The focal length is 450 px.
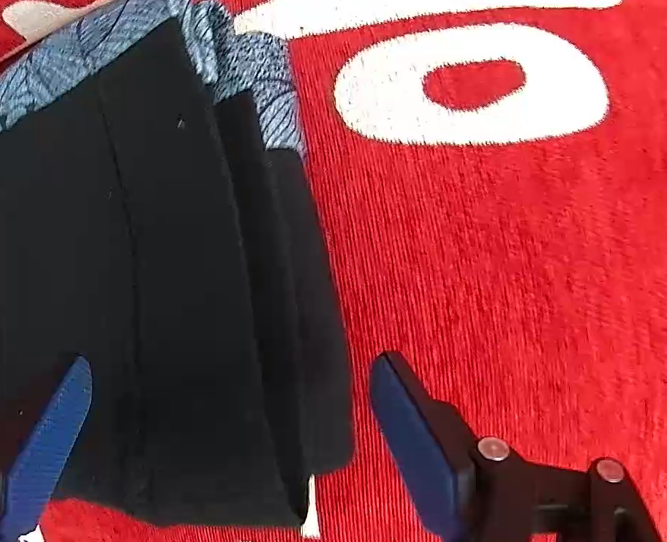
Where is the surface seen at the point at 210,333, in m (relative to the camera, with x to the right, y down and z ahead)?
(-0.033, 0.018, 0.121)

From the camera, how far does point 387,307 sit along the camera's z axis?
0.564ft

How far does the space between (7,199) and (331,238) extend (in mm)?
135

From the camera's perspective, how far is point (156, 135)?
0.423 ft

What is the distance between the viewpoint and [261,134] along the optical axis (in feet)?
0.44

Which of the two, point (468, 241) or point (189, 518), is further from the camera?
point (468, 241)

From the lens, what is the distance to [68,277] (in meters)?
0.14

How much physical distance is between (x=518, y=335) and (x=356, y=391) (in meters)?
0.07

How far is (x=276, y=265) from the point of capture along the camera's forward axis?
12.8cm

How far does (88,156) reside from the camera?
0.450 feet

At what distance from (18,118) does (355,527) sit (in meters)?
0.22

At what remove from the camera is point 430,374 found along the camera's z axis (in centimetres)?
16.5

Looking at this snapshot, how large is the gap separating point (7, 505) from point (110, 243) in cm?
9.5

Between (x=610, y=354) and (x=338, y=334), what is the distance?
0.11 m

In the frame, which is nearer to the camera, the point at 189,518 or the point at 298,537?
the point at 189,518

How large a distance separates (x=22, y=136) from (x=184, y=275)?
0.10 meters

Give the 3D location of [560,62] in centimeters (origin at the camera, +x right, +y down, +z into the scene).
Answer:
(10.5, -8.6, 16.6)

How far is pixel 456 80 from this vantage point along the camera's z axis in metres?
0.17

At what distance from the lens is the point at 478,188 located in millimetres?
169

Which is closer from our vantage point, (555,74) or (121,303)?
(121,303)

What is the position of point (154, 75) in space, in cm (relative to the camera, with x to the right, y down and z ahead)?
(-5.5, -6.3, 12.7)
